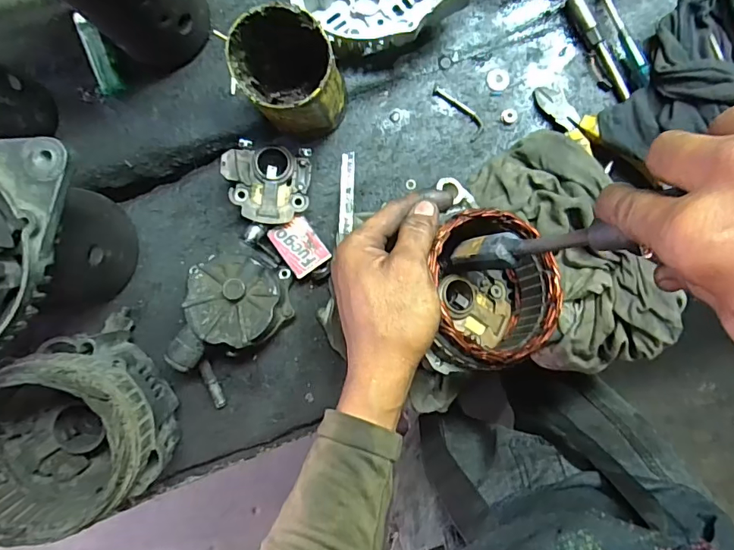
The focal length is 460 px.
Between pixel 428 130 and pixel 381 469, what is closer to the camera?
pixel 381 469

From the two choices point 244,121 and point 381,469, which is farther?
point 244,121

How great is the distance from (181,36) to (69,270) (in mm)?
222

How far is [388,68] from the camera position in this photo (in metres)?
0.434

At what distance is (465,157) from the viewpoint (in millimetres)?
434

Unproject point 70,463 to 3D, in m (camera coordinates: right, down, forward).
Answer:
(-0.253, 0.161, 0.434)

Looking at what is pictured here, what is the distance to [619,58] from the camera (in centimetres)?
42.0

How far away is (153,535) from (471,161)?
4.794 feet

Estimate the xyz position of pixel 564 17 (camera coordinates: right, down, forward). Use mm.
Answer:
(193, -250, 421)

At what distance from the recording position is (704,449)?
127.3cm

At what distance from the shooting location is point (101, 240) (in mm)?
407

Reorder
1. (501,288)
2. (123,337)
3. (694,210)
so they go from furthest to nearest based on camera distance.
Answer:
1. (123,337)
2. (501,288)
3. (694,210)

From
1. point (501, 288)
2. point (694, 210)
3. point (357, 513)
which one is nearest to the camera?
point (694, 210)

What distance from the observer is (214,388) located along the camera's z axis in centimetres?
45.9

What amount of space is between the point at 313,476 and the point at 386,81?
1.129 feet

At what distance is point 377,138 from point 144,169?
234 mm

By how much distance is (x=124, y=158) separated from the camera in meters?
0.467

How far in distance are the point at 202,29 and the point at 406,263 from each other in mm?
316

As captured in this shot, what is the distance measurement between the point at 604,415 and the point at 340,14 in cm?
55.2

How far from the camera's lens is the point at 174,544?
1400 mm

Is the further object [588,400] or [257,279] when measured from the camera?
[588,400]

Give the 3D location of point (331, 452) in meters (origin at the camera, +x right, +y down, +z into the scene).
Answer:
(-0.019, 0.105, 0.285)

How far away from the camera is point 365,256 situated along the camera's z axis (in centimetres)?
30.6
